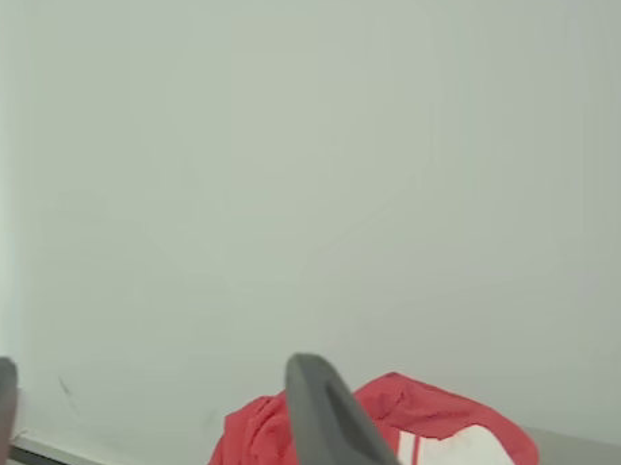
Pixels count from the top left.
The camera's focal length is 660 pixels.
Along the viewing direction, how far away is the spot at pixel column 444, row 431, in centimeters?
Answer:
The depth is 47.1 centimeters.
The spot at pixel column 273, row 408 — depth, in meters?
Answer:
Estimated at 0.451 meters.
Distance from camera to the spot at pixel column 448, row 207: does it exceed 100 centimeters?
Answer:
No
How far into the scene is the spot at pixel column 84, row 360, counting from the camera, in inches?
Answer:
The camera is 36.3 inches from the spot at pixel column 84, row 360.
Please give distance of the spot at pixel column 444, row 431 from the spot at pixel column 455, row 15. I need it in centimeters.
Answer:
My estimate is 42.6 centimeters.
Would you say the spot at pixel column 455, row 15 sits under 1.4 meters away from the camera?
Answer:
Yes
